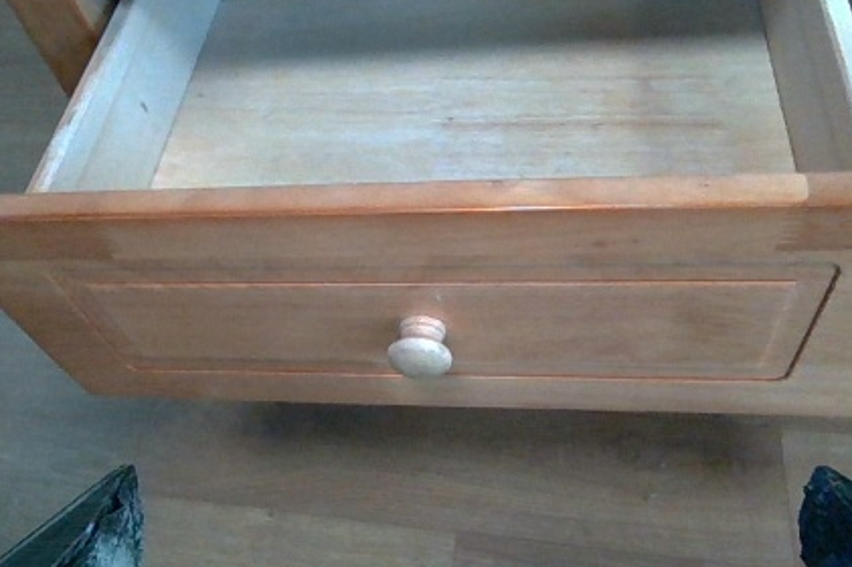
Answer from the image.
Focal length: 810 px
[INFO] lateral correction for the drawer at x=472, y=298: Right
[INFO] the drawer at x=472, y=298 forward separation from the gripper tips along the gripper's pointing direction: 18.1 cm
